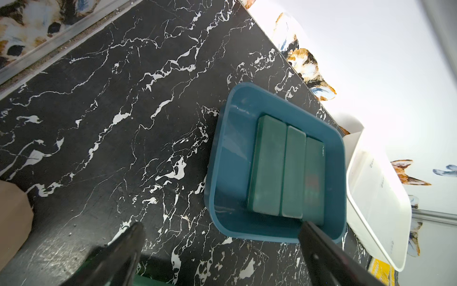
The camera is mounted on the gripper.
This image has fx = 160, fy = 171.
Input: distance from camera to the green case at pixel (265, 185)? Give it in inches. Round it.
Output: Maybe 13 inches.
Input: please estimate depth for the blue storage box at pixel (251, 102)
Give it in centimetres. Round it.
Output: 34 centimetres, roughly.
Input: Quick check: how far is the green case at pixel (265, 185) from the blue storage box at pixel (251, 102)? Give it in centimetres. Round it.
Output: 16 centimetres
